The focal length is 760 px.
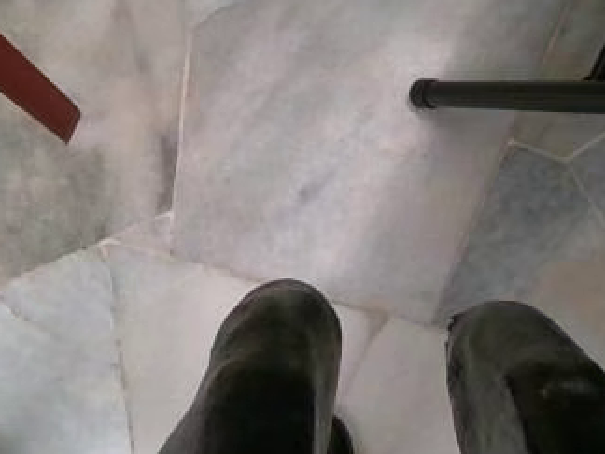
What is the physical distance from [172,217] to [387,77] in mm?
219

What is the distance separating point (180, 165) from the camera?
65.1cm

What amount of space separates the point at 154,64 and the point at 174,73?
0.020 metres

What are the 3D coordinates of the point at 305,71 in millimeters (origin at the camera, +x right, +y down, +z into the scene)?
(3, -131, 652)

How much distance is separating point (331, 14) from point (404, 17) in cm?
6.2

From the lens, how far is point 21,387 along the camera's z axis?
0.644 m

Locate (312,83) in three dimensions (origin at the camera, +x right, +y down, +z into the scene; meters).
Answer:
(0.010, -0.121, 0.651)

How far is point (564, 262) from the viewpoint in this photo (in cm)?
63.1

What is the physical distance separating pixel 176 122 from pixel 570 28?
1.149ft

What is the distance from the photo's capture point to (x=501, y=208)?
2.096 ft

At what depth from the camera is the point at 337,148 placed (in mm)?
647

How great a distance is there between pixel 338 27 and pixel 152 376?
0.337m

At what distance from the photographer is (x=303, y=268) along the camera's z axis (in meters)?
0.642

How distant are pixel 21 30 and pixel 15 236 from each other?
176 mm

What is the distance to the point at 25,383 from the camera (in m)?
0.644

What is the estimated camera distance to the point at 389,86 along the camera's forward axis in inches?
25.55

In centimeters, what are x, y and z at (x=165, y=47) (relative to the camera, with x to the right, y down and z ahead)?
(-11.7, -15.3, 66.7)

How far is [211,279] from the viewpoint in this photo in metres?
0.645
